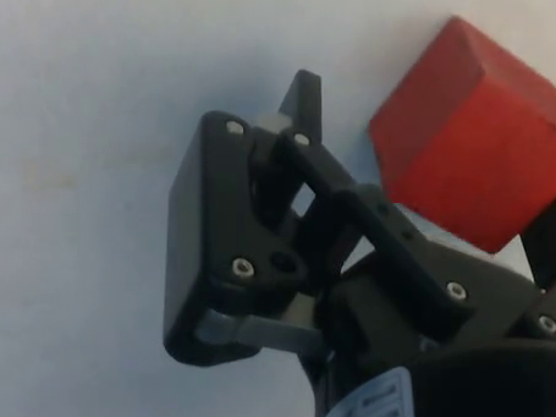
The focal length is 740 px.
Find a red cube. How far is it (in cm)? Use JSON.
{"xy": [478, 141], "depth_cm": 22.2}
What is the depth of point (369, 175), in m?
0.288
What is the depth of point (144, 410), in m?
0.363
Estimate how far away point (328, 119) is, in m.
0.273
